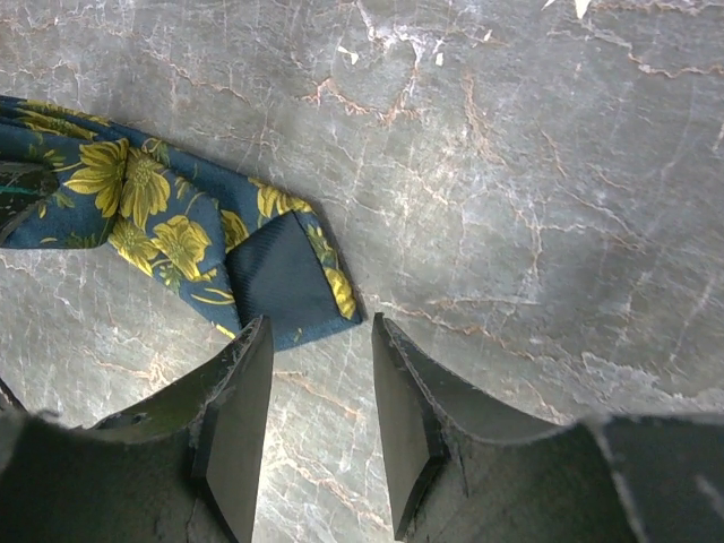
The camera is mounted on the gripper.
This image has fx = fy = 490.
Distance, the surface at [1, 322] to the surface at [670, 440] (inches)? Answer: 14.7 in
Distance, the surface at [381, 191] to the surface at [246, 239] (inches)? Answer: 2.4 in
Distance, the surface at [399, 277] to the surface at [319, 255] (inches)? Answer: 1.2 in
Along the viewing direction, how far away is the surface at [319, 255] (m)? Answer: 0.185 m
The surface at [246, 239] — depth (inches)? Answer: 7.8 in
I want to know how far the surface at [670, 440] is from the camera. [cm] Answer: 3.5 cm
